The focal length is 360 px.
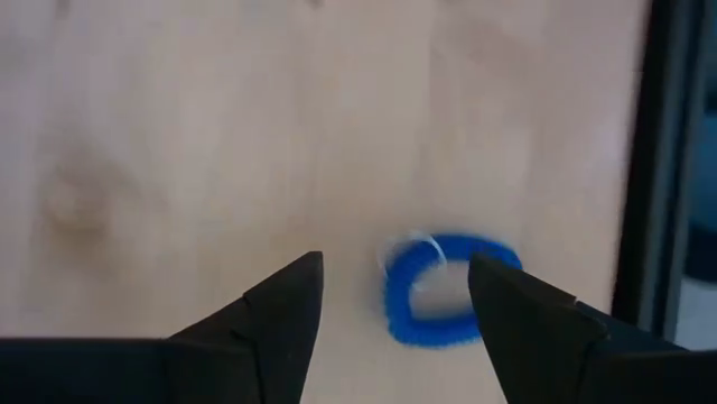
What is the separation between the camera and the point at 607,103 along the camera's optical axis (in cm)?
15.7

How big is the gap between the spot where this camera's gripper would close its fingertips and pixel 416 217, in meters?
0.043

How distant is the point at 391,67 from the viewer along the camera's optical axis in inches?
5.74

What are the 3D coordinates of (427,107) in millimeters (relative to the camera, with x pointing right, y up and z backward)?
(27, 40, -148)

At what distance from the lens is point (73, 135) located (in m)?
0.133

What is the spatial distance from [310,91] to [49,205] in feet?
0.346

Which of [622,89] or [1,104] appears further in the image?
[622,89]

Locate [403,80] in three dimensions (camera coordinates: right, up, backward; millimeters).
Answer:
(17, 51, -147)

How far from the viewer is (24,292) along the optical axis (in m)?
0.131

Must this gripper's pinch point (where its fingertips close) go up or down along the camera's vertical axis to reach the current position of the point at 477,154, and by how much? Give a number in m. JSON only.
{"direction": "up", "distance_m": 0.040}

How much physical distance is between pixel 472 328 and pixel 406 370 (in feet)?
0.106

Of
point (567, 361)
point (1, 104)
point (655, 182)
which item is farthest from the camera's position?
point (655, 182)

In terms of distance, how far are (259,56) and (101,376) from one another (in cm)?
12.9

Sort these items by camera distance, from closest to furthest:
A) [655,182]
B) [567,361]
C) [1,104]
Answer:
[567,361], [1,104], [655,182]

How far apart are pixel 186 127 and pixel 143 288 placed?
0.207 feet

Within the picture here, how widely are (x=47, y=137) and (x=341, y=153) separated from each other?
0.108 m

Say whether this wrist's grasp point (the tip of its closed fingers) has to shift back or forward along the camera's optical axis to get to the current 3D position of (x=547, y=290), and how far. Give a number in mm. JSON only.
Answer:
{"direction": "back", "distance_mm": 30}

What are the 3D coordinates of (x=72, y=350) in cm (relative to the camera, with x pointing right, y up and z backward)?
(-2.8, -1.4, -3.5)

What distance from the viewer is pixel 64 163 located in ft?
0.434

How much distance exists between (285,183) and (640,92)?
0.161 m

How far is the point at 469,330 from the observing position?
14.4cm

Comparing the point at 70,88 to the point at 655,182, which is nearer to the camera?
the point at 70,88

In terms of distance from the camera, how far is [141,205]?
0.136m

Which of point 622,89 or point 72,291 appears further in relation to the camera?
point 622,89

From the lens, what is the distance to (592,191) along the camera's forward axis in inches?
6.18

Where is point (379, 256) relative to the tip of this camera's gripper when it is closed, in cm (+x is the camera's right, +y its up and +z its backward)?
(-0.3, -0.1, -3.7)

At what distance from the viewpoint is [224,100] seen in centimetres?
13.9
